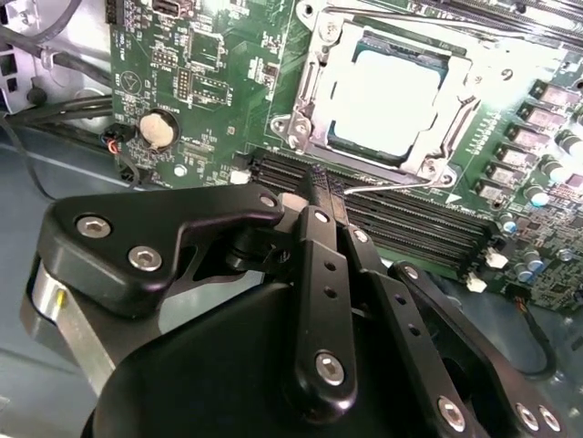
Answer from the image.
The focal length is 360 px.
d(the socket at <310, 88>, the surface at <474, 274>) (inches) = 6
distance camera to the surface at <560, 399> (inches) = 7
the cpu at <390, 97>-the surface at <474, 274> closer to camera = cpu at <390, 97>
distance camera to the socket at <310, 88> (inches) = 7
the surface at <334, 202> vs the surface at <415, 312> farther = surface at <334, 202>
